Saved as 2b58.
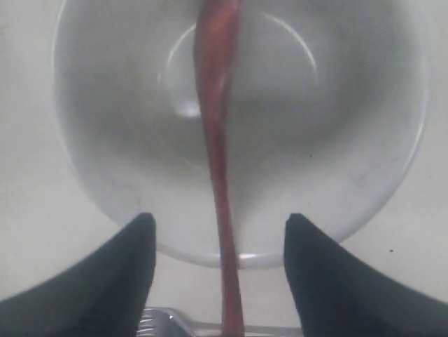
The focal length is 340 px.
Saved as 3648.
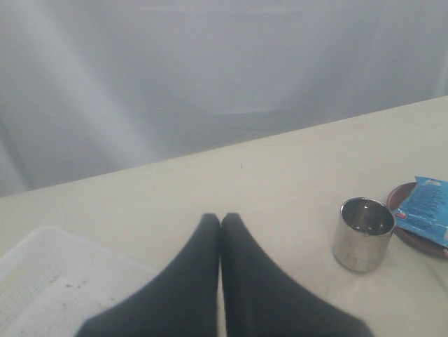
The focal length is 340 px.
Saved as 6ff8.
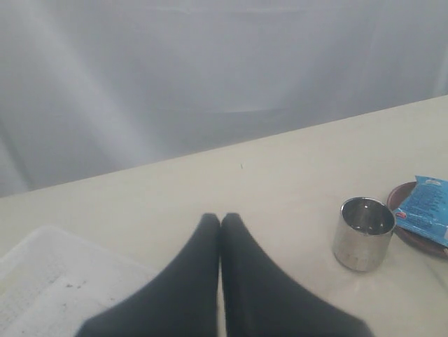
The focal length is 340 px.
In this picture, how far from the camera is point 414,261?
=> about 19 inches
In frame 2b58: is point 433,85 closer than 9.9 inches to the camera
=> yes
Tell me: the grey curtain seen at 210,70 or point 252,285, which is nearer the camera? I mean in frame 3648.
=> point 252,285
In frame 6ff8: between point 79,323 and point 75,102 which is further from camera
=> point 75,102
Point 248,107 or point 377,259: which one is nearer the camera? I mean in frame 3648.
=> point 377,259
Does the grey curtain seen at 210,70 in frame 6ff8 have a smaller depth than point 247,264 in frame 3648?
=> no
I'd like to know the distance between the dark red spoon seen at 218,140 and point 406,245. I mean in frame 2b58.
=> about 4 inches
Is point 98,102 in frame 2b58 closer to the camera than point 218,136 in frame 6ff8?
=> yes
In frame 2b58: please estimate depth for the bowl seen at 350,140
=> about 6 inches
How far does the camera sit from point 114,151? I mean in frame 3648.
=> about 37 inches
